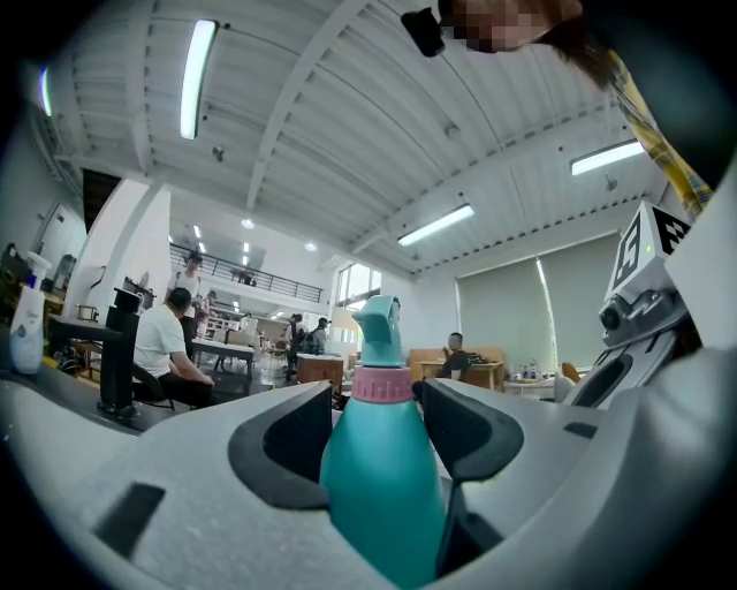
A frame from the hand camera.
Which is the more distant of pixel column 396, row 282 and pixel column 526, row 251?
pixel column 396, row 282
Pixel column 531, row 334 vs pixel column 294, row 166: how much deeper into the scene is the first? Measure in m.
0.62
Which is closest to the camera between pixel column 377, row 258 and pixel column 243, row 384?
pixel column 243, row 384
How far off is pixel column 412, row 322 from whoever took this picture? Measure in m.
4.13
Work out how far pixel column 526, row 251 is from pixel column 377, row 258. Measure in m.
2.95
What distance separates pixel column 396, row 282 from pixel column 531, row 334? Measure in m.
3.34
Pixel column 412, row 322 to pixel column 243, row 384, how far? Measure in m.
3.55
